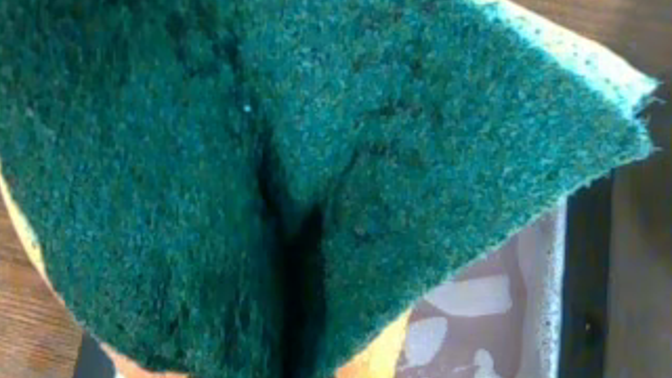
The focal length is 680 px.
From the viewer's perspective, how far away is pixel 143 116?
7.6 cm

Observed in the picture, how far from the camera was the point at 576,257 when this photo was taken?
29.4 centimetres

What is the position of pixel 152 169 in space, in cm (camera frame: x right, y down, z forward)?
(-2.1, -0.2, 7.7)

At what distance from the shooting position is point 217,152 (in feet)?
0.256

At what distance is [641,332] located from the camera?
0.292 meters

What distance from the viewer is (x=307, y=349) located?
82mm

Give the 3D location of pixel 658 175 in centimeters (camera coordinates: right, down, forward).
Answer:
(13.8, -0.7, 30.9)

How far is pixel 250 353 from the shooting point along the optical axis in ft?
0.257

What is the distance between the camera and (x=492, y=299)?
29.1cm

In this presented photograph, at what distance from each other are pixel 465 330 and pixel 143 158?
0.231m

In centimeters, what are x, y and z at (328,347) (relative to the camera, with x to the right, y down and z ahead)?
(-0.1, 1.8, 8.0)

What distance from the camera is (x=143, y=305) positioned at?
81 millimetres

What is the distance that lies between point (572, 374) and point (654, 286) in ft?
0.171

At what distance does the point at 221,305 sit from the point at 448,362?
22.1cm

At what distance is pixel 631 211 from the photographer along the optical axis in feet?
1.001

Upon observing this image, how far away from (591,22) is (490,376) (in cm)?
17.2
